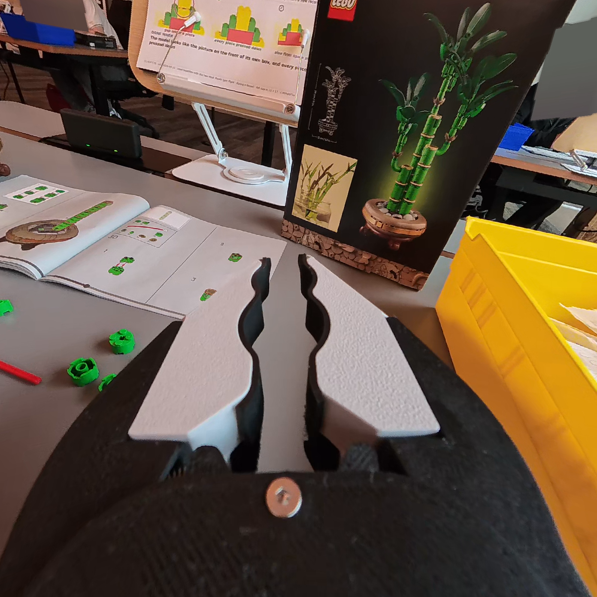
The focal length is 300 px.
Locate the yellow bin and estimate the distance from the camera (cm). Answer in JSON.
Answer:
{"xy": [512, 355], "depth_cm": 19.9}

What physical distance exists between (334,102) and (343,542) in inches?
13.46

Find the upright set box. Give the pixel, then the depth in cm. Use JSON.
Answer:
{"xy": [435, 122], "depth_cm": 26.9}

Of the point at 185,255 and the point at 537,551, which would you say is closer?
the point at 537,551

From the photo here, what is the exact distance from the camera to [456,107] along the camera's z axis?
257 millimetres

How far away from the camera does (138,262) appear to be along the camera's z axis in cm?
30.6

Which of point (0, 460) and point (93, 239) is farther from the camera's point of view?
point (93, 239)

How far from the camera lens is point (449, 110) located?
0.261 meters

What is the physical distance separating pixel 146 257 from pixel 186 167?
29.4 centimetres

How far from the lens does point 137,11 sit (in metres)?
0.394

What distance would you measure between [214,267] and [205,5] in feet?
1.162

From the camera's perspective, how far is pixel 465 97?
0.826 feet

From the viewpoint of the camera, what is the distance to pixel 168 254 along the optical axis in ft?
1.077

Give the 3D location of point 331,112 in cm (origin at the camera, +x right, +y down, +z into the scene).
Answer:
(3.3, -19.0, 30.1)

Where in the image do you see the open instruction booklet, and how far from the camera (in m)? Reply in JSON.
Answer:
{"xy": [85, 239], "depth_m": 0.308}

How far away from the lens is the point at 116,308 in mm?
257

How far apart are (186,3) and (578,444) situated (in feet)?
1.916

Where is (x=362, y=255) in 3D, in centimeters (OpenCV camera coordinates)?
(7.6, -5.3, 36.3)

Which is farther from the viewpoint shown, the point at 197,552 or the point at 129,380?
the point at 129,380

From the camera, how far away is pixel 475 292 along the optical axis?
0.256m
